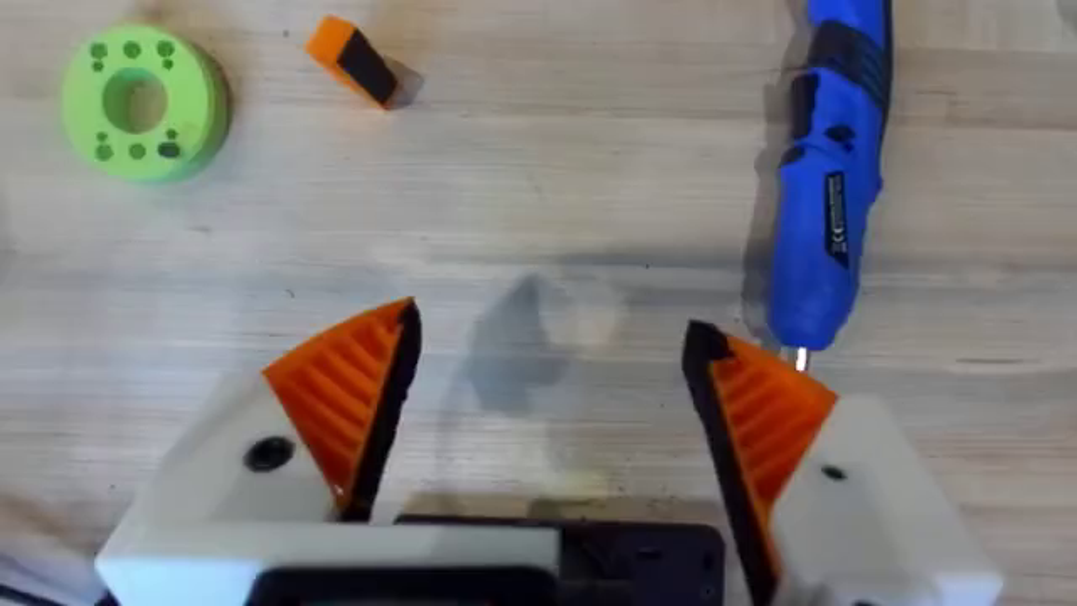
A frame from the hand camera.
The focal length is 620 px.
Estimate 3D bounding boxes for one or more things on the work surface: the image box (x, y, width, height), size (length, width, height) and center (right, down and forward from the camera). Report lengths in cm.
orange and black block: [306, 15, 93, 94]; [2.3, 2.1, 8.8]; [-9.3, -12.1, 32.2] cm
green round plastic part: [62, 25, 167, 157]; [9.0, 8.5, 2.3]; [-22.4, -11.3, 35.8] cm

